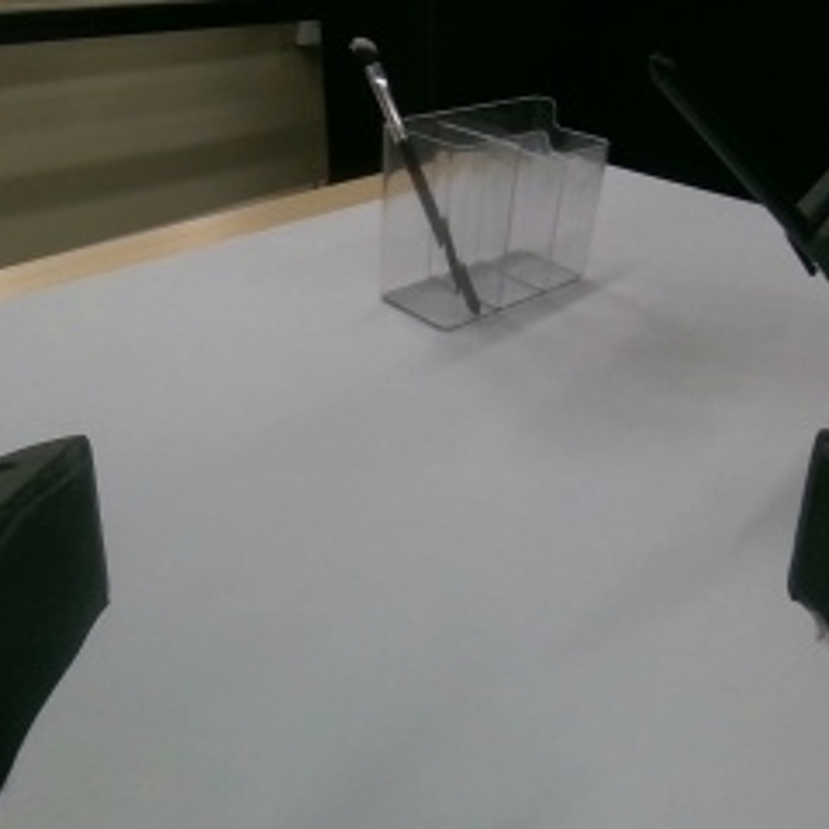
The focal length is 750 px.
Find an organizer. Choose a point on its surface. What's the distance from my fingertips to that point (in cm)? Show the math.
Where the fingertips would meet: at (438, 465), depth ≈ 11.4 cm
Organizer: at (512, 170), depth ≈ 38.4 cm
Forward = object depth - fingertip depth = 38.4 - 11.4 = 27.0 cm
Right of the fingertips ≈ 6.1 cm
Down from the fingertips ≈ -13.3 cm
Total distance = √(forward² + right² + down²) = √(27.0² + 6.1² + (-13.3)²) = 30.7 cm
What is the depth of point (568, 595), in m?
0.255
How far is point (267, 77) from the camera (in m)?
1.662
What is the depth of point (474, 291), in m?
0.411
